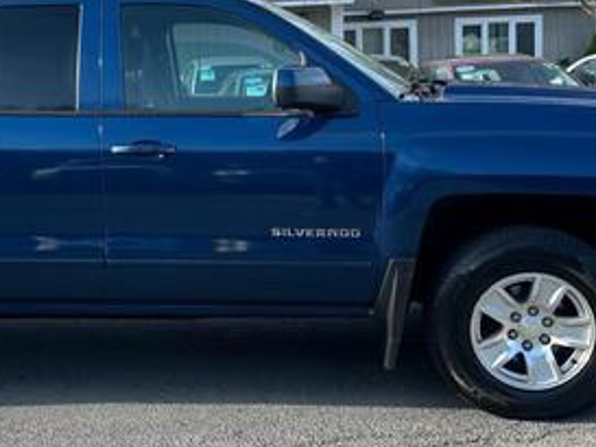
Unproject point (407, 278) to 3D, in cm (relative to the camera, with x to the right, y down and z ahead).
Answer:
(49, 24, 442)

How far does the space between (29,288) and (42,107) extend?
88 centimetres

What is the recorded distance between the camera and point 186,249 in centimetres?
439

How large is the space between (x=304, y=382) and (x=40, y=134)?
1.86 meters

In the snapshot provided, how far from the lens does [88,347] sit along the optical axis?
17.9ft

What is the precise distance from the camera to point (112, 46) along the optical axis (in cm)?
440

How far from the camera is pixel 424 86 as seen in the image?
474 centimetres

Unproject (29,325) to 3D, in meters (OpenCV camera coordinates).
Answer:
(-1.70, 0.65, 5.86)

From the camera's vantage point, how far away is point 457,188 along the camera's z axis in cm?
433

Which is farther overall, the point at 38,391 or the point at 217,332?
the point at 217,332

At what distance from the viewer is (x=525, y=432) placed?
441cm

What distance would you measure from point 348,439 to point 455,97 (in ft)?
5.46

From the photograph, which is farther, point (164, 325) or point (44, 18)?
point (164, 325)

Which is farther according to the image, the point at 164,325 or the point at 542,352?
the point at 164,325

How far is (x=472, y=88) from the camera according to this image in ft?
15.9

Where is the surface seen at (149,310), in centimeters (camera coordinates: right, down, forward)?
(-72, 42, 456)

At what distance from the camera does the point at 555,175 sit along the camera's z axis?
433cm

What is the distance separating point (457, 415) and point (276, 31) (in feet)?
6.51

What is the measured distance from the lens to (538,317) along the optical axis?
4.50 m

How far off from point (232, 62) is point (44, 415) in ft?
6.28

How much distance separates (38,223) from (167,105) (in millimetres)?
825
